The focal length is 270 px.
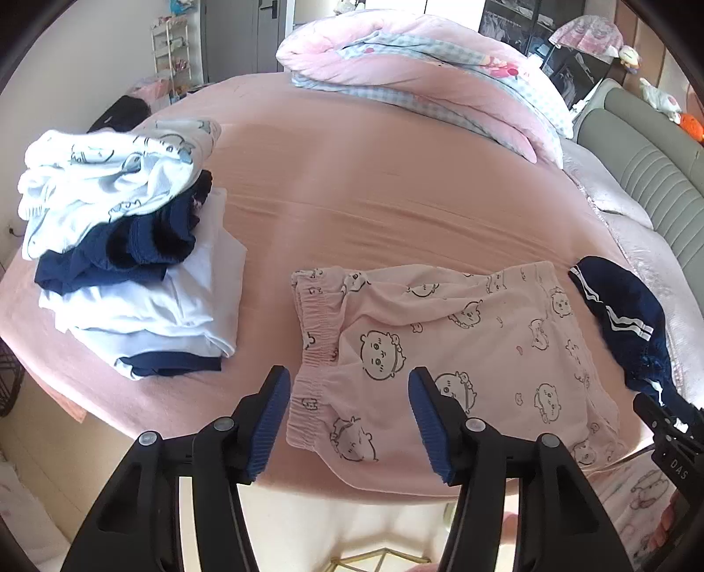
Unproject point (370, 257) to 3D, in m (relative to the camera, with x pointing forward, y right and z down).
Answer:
(0.300, 0.024, -0.043)

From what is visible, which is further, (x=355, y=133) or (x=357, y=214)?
(x=355, y=133)

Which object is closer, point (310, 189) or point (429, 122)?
point (310, 189)

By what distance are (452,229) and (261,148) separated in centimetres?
38.1

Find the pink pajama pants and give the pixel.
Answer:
(458,352)

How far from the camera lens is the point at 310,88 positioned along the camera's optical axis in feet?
2.350

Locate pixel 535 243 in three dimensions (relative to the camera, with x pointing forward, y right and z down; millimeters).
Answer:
(366, 315, -88)

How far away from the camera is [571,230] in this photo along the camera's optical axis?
41.7 cm

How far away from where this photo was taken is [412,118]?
61.5cm

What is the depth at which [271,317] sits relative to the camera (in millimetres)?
246

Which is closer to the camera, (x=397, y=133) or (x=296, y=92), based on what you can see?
(x=397, y=133)

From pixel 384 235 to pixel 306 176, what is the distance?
0.174m

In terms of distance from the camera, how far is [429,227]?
348mm

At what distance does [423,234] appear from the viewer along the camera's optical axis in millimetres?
338

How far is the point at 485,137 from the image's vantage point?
1.923ft

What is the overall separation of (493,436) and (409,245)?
27.7 centimetres

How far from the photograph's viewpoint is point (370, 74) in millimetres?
520

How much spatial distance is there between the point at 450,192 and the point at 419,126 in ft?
1.016
